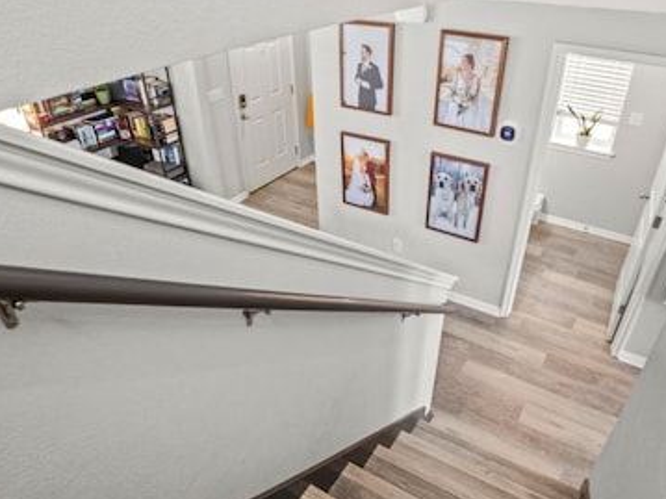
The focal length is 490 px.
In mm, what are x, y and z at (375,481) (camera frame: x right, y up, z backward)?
(212, -1102, -2306)

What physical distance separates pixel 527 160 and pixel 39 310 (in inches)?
135

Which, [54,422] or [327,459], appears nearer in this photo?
[54,422]

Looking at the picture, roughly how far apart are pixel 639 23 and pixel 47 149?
133 inches

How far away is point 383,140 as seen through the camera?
4.17m

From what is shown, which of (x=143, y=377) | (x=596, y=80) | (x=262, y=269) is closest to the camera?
(x=143, y=377)

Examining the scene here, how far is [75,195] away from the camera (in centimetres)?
85

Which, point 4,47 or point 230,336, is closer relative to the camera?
point 4,47

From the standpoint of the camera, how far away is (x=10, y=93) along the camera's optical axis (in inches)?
29.8

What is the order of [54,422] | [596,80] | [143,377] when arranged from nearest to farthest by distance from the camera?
1. [54,422]
2. [143,377]
3. [596,80]

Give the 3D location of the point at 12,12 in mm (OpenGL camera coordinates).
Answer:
(-452, 337, -733)

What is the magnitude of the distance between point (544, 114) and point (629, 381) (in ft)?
7.21

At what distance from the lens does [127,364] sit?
42.9 inches

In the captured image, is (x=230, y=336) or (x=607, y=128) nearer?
(x=230, y=336)

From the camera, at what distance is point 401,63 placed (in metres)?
3.79

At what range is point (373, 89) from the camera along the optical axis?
398 centimetres

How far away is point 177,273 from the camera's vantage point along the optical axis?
1098 millimetres

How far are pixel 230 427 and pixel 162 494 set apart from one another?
0.84ft

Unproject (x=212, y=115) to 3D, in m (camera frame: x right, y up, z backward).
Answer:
(-1.33, 1.50, -5.66)

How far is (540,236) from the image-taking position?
564cm

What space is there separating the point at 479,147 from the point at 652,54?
48.9 inches

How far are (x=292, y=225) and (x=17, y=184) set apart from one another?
26.6 inches

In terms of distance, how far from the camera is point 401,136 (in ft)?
13.4
